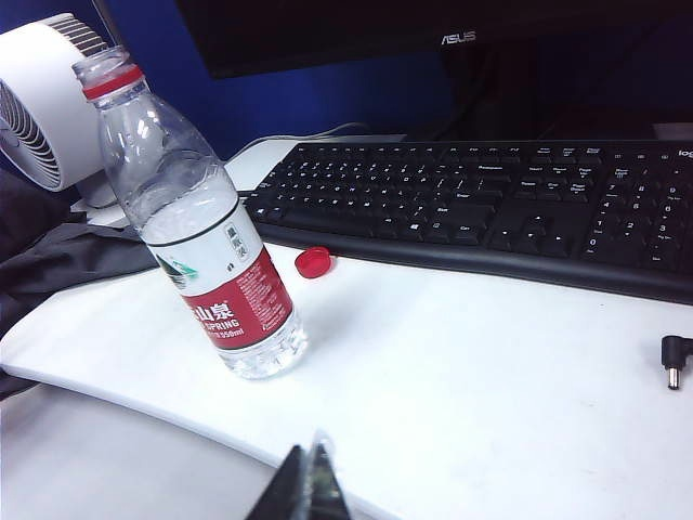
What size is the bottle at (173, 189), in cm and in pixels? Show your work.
True size: about 22.4 cm
Opposite edges: (98, 53), (275, 372)
Size in the image = sqrt((275 - 98)^2 + (372 - 53)^2) = 365 px
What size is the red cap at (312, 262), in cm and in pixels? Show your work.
True size: about 3.2 cm
Opposite edges: (297, 270), (329, 254)
Size in the image = sqrt((329 - 297)^2 + (270 - 254)^2) = 36 px
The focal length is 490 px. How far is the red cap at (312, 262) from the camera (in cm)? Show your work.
Distance = focal length * true size / size in the image = 490 * 3.2 / 36 = 43.6 cm
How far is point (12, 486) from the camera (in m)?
0.374
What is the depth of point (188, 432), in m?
0.368
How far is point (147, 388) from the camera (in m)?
0.385
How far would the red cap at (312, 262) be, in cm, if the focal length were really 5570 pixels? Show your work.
Distance = focal length * true size / size in the image = 5570 * 3.2 / 36 = 495.1 cm
